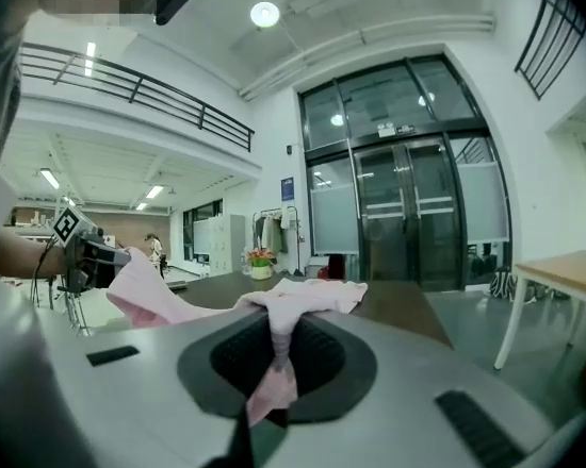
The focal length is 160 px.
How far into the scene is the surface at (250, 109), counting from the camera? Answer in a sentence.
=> From the viewpoint of this photo, the surface at (250, 109) is 3538 millimetres away.
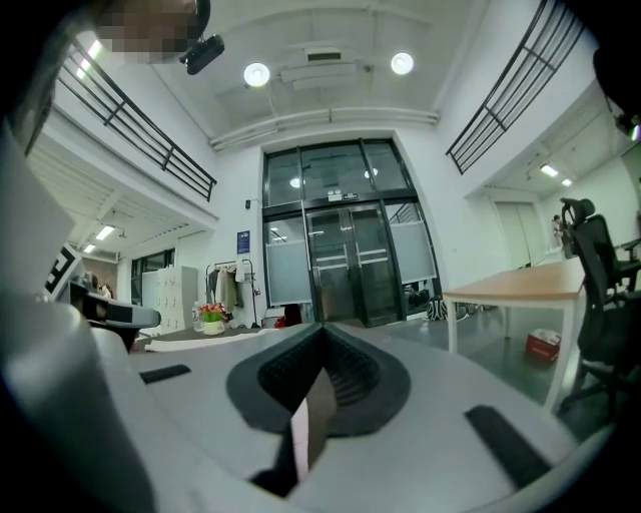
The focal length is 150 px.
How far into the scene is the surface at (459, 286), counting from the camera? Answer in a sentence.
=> From the viewpoint of this photo, the surface at (459, 286) is 2267 millimetres away.
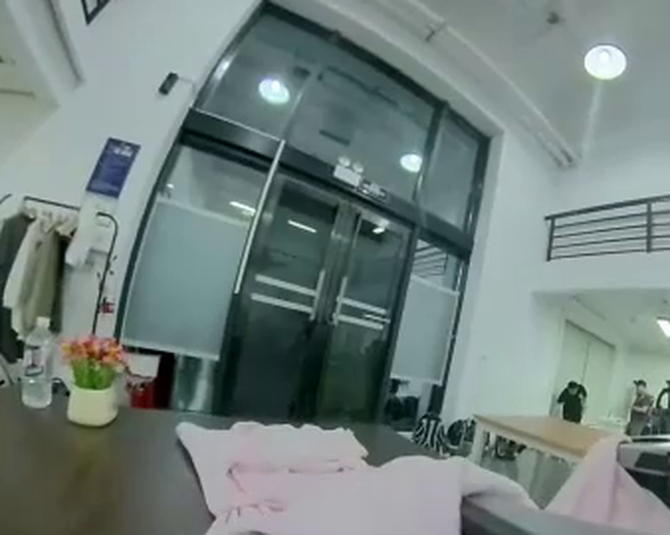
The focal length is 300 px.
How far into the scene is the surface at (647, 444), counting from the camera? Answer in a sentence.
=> From the viewpoint of this photo, the surface at (647, 444) is 166 millimetres away.
